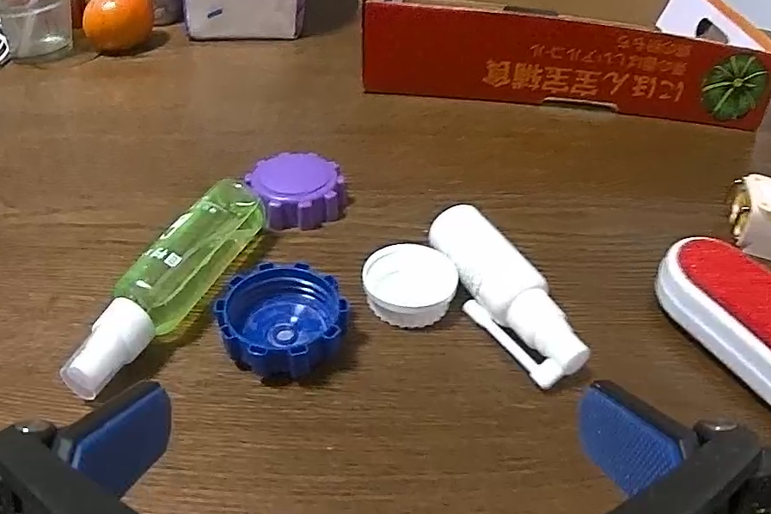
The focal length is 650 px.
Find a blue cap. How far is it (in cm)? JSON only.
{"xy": [284, 322], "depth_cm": 27.1}
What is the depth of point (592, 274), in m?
0.32
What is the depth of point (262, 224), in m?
0.32
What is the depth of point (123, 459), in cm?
11.2
